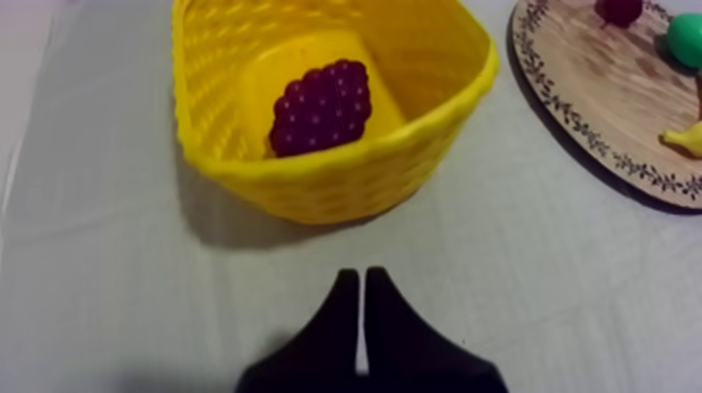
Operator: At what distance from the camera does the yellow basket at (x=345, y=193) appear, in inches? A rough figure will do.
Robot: 9
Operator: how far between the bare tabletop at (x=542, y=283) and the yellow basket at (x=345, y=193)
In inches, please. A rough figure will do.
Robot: 6
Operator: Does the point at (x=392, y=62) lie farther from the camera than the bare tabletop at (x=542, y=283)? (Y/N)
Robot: Y
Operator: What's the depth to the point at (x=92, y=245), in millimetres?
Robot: 305
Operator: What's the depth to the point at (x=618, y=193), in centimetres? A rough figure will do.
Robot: 29
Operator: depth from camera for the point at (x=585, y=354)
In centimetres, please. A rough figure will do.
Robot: 24
